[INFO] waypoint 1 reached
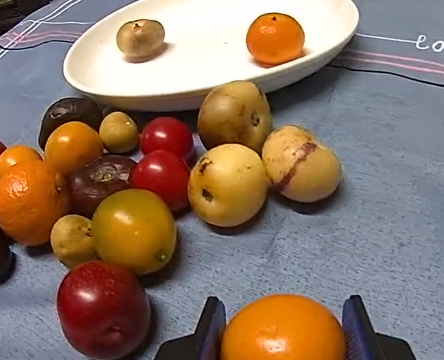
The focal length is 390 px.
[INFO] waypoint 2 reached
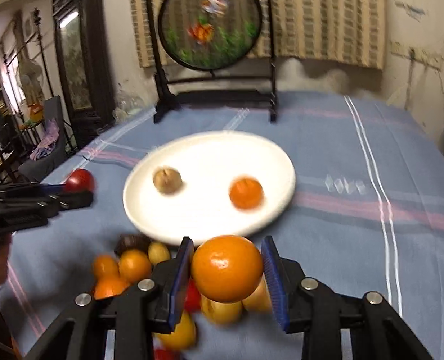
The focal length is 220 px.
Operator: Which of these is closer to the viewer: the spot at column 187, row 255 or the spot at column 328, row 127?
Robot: spot at column 187, row 255
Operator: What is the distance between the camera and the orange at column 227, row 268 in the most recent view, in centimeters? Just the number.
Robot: 9.8
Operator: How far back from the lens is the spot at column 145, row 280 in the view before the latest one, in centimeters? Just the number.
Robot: 16.9
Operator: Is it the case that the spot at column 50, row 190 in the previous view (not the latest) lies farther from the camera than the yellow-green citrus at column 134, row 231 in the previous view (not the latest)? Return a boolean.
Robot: true
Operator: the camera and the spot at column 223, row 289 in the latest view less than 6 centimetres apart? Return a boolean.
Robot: false
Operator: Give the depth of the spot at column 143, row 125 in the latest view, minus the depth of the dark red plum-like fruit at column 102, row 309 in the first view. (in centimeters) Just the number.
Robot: 48.2
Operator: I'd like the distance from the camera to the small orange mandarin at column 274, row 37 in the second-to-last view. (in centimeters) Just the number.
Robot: 26.7
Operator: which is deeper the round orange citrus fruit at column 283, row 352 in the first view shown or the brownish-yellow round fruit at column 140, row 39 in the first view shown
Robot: brownish-yellow round fruit
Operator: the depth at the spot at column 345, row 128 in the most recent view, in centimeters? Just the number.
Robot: 44.1
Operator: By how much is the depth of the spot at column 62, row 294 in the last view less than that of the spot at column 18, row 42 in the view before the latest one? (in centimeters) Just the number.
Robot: 27.7
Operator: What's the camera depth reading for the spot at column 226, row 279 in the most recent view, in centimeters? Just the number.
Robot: 9.7
